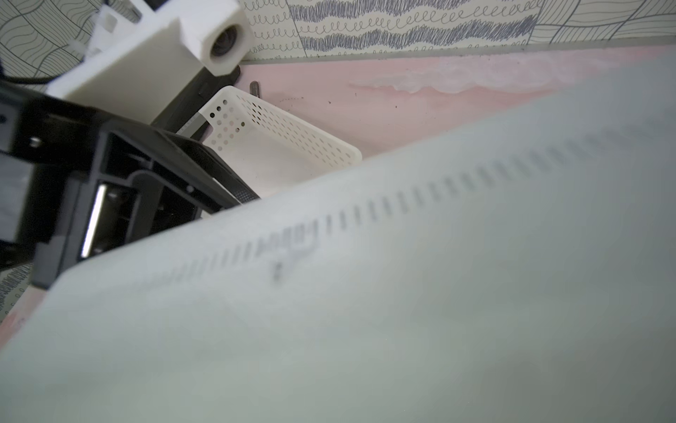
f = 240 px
Input: what depth is the spot at pixel (155, 41) at
[cm] A rough figure will do. Digits only.
Output: 10
Input: what depth is the spot at pixel (65, 90) at
[cm] A rough figure will do. Digits only.
Output: 10
Input: what depth is the spot at pixel (169, 71) at
[cm] A rough figure will do. Digits only.
Output: 12
Input: what depth is the spot at pixel (237, 52) at
[cm] A rough figure will do. Digits only.
Output: 13
Input: what depth is the spot at pixel (203, 182) at
[cm] A rough figure will do. Digits only.
Output: 10
Input: what depth is the spot at pixel (520, 41) at
[cm] A rough figure will do. Digits only.
Output: 38
